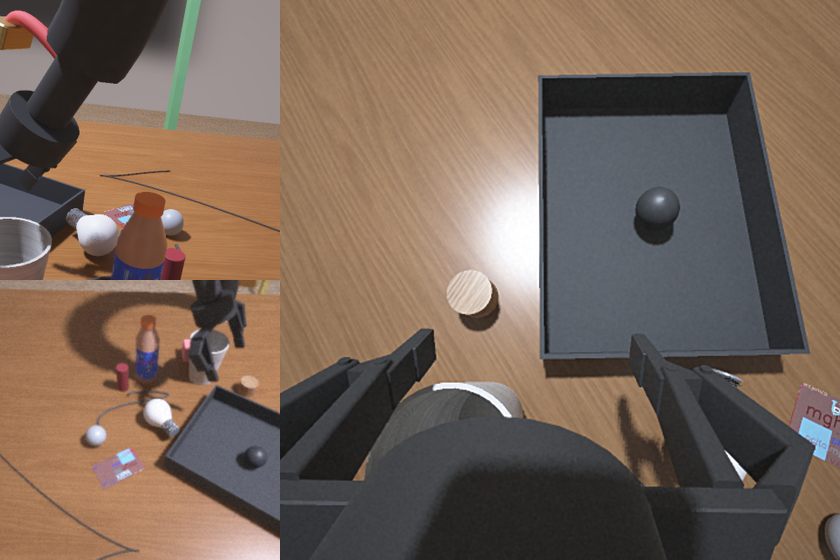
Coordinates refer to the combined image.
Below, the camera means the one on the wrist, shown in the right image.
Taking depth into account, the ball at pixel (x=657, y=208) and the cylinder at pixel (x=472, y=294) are 0.178 metres apart.
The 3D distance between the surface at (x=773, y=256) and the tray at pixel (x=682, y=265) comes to 0.074 metres.
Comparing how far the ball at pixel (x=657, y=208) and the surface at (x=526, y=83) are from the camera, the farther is the surface at (x=526, y=83).
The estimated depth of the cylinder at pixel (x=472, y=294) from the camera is 0.241 metres.
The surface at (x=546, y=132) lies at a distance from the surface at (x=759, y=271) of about 0.258 metres.
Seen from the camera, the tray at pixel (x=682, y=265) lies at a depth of 0.278 metres.
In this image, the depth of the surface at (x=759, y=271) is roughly 0.273 metres.
